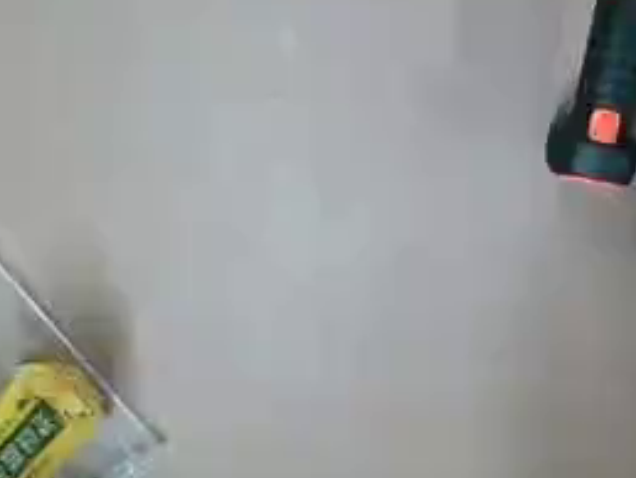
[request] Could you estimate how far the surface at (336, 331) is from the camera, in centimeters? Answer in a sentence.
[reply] Measured from the camera, the surface at (336, 331) is 61.8 cm away.
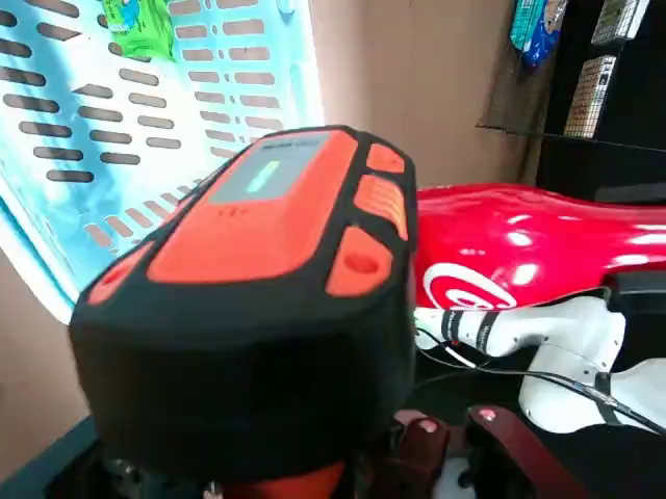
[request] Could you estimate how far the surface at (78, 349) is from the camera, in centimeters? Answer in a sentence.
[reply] Measured from the camera, the surface at (78, 349) is 6.2 cm away.
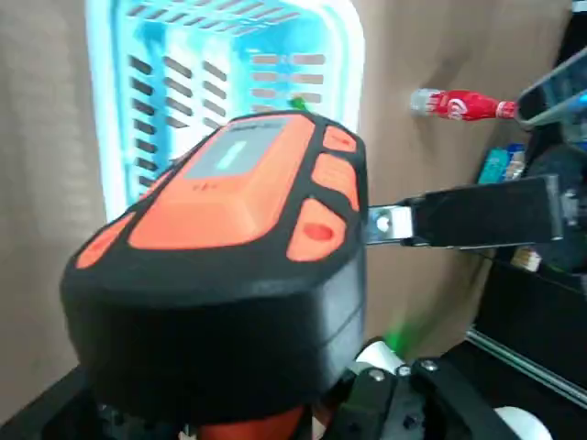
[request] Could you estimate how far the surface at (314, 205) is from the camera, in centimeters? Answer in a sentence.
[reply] Measured from the camera, the surface at (314, 205) is 7.7 cm away.
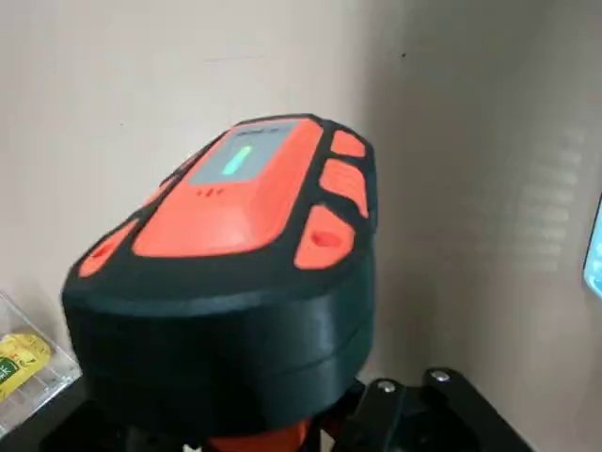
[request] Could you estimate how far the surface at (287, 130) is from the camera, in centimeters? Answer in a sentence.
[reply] Measured from the camera, the surface at (287, 130) is 11.4 cm away.
